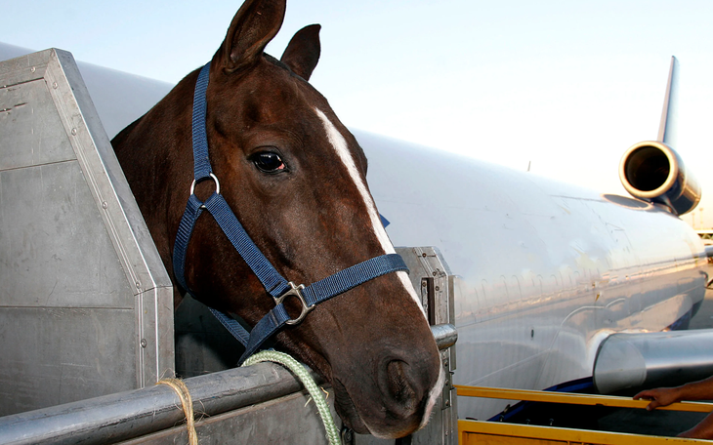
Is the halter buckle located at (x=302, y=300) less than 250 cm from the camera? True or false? true
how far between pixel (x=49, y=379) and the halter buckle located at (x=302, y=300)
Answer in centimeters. around 33.7 cm
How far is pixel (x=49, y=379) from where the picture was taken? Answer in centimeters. around 100.7 cm
